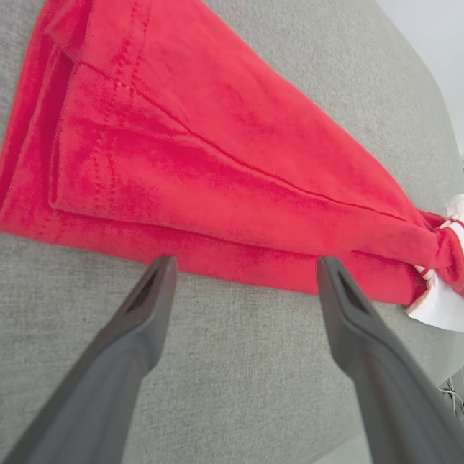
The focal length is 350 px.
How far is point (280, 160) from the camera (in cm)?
16.6
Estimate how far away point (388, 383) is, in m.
0.067
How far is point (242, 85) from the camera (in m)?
0.145
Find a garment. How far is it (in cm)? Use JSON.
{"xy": [175, 157], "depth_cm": 12.7}
